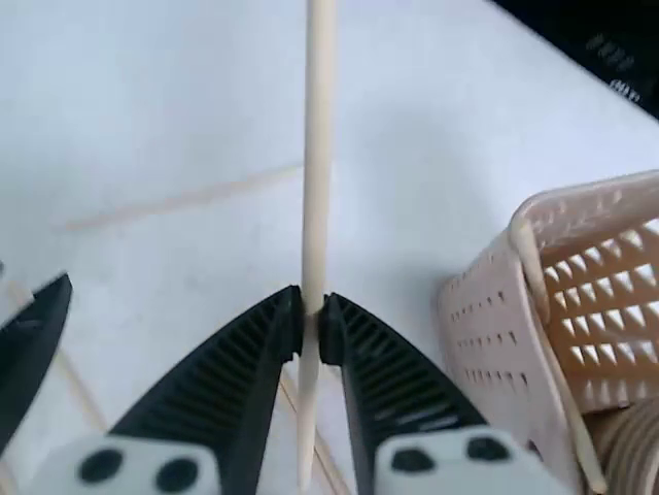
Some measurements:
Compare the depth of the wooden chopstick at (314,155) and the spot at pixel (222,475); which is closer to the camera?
Pretty sure it's the spot at pixel (222,475).

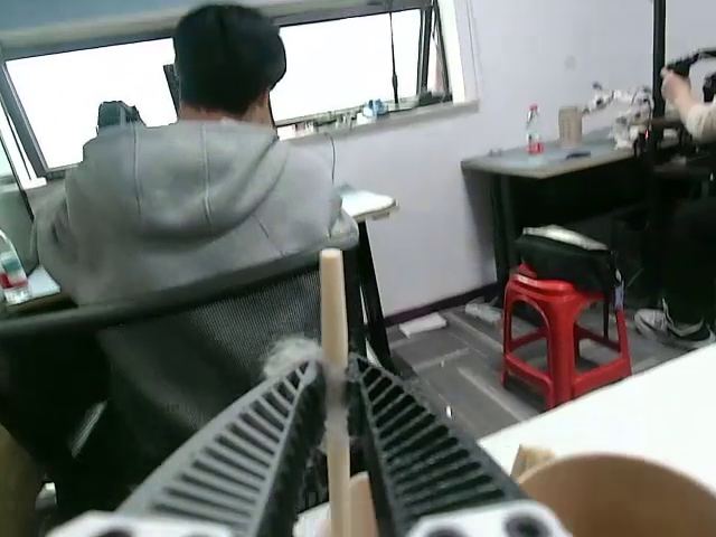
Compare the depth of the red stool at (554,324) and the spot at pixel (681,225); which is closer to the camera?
Pretty sure it's the red stool at (554,324).

